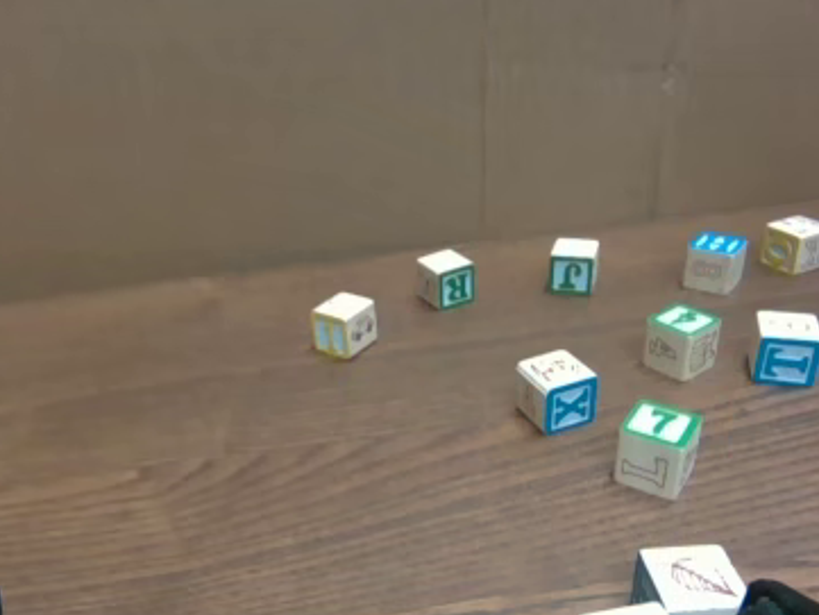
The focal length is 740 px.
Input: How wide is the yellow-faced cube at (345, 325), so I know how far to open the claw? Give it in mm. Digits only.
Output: 39
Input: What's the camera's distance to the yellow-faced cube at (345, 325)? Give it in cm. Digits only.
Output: 46
